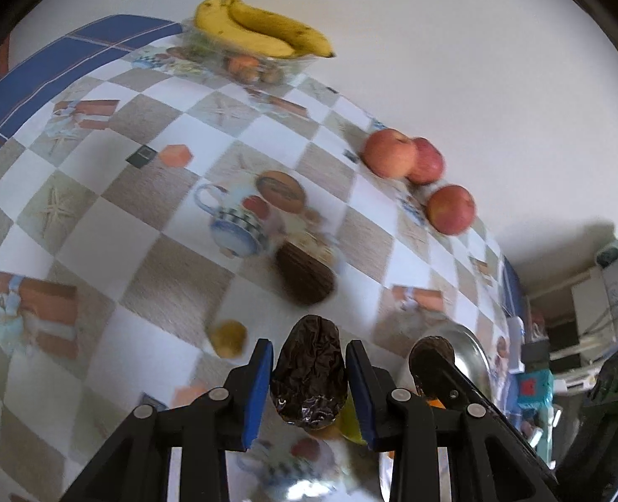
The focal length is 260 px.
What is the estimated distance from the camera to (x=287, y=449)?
14.0 cm

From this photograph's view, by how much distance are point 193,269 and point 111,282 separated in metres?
0.061

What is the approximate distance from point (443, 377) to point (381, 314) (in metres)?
0.123

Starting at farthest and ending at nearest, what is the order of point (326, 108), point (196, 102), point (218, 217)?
1. point (326, 108)
2. point (196, 102)
3. point (218, 217)

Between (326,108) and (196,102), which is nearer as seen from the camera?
(196,102)

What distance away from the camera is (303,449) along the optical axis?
5.74 inches

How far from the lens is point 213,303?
0.164m

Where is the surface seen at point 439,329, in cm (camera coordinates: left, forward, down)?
(-13.0, 22.2, 7.4)

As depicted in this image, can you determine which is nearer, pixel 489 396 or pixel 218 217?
pixel 218 217

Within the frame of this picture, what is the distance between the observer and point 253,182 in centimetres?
21.8

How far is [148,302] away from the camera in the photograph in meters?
0.141

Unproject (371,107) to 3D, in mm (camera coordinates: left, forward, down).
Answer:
(-107, 385, -250)

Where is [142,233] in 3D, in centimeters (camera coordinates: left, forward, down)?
(11.8, 15.6, -1.5)

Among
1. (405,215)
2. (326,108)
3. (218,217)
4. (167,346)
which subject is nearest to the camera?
(167,346)

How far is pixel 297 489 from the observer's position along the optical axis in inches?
5.03

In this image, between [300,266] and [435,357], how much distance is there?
0.110m

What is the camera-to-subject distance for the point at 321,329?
11.6 cm

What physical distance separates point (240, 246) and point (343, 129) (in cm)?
24.7

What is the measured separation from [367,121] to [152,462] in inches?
18.06

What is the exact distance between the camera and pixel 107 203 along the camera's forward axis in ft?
0.485

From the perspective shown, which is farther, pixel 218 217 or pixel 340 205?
pixel 340 205

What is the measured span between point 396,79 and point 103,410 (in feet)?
1.694

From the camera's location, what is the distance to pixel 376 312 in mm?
230
